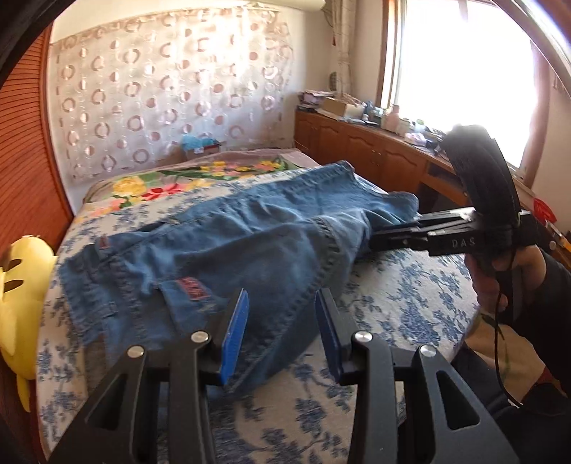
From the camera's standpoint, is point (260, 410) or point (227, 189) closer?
point (260, 410)

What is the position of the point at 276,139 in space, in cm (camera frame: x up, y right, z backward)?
(97.3, -9.4, -218.0)

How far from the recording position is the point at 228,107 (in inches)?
70.04

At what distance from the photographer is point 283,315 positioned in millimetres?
154

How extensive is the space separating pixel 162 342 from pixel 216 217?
0.565ft

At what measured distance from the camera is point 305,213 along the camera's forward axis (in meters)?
0.361

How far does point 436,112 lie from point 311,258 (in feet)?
6.355

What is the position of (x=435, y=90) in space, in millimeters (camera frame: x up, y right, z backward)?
(1174, 1239, -1228)

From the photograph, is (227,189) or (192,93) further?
(192,93)

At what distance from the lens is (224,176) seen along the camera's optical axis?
1134 mm

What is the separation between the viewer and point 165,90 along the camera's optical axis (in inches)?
55.01

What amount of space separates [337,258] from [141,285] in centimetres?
19.9

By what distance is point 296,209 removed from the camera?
36.4 centimetres

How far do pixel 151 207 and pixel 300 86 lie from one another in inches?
87.18

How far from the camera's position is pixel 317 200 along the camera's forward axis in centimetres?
39.3

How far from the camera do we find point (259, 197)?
13.50 inches

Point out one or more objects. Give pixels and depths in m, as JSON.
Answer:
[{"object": "bed", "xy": [411, 297], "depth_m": 0.236}]

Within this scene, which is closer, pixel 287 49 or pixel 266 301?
pixel 266 301
